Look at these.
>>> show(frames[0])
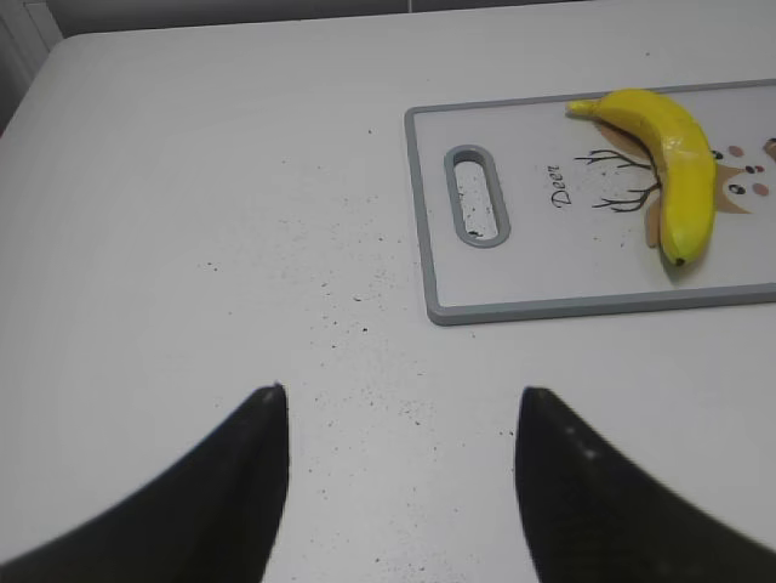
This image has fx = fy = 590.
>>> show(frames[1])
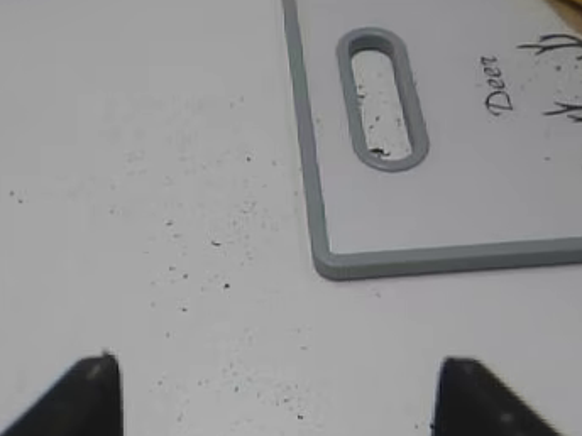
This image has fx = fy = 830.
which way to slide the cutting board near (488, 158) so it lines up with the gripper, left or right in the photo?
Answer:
Left
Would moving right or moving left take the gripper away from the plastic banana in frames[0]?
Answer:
Left
